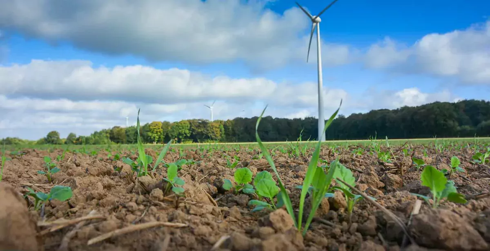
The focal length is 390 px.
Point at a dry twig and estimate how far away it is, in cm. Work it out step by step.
Location: (132, 229)
Opposite edges: (86, 242), (186, 224)
Apparent span = √((186 - 86)² + (242 - 224)²) = 102 px
Real span ≈ 7.1 cm
Depth = focal length · real span / apparent span = 390 · 7.1 / 102 = 27.1 cm
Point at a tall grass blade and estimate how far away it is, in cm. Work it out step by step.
Location: (312, 167)
Opposite edges: (299, 229), (341, 99)
Apparent span = √((341 - 299)² + (229 - 99)²) = 137 px
Real span ≈ 10.2 cm
Depth = focal length · real span / apparent span = 390 · 10.2 / 137 = 29.0 cm
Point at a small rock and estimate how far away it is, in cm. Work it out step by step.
Location: (277, 221)
Opposite edges: (259, 220), (294, 222)
Apparent span = √((294 - 259)² + (222 - 220)²) = 35 px
Real span ≈ 2.5 cm
Depth = focal length · real span / apparent span = 390 · 2.5 / 35 = 27.9 cm
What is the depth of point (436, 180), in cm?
31.1
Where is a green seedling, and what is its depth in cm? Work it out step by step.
Location: (309, 179)
Opposite edges: (266, 106), (305, 233)
Apparent span = √((305 - 266)² + (233 - 106)²) = 133 px
Real span ≈ 10.0 cm
Depth = focal length · real span / apparent span = 390 · 10.0 / 133 = 29.3 cm
